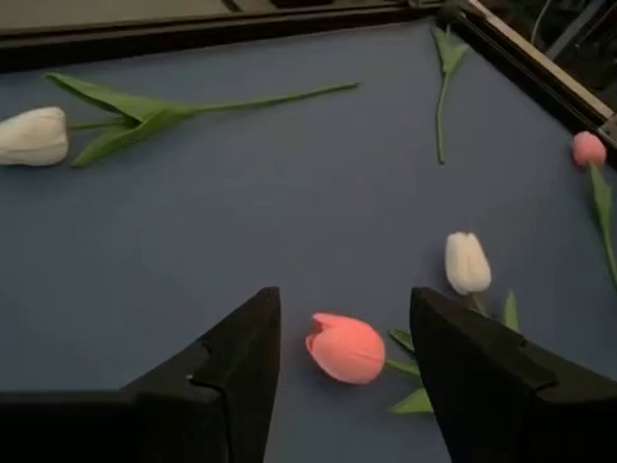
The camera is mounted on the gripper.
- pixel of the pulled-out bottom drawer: pulled-out bottom drawer not visible
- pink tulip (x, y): (345, 347)
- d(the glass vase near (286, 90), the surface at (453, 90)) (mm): no glass vase in this image
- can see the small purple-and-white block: false
